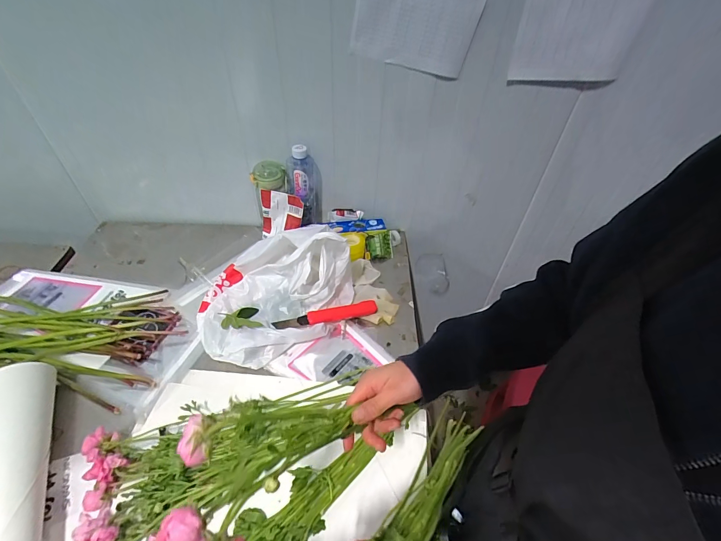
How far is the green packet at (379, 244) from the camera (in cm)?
85.9
